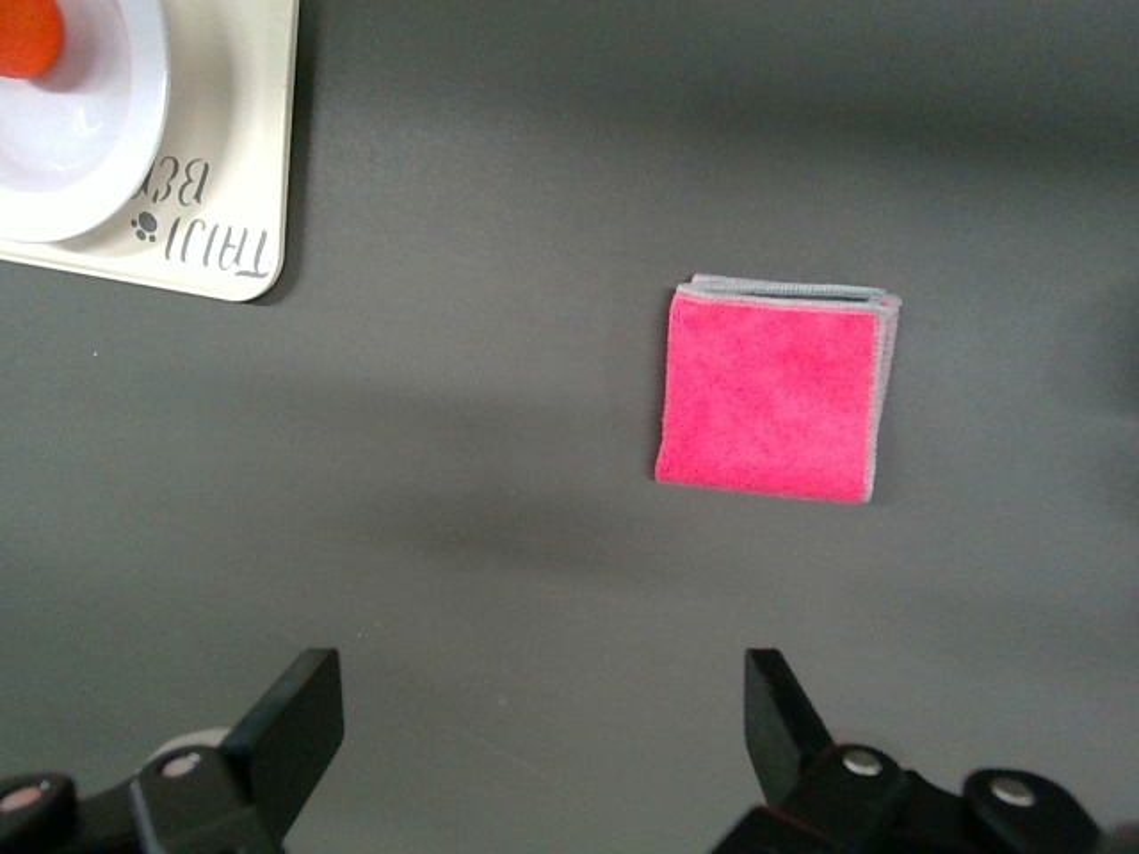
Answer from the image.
Query: Hit the plate near (x=80, y=128) from its left side, as seen in the image: would it move toward the picture's middle?
A) yes B) no
Result: A
Query: For a person standing where the camera is and facing the same way, which hand, right or left, is farther from the pink cloth near (x=776, y=378)?
A) right B) left
Result: B
Query: With the gripper at the image centre, which of its sides is more likely to bump the plate near (x=80, y=128), right or left?
A) left B) right
Result: A
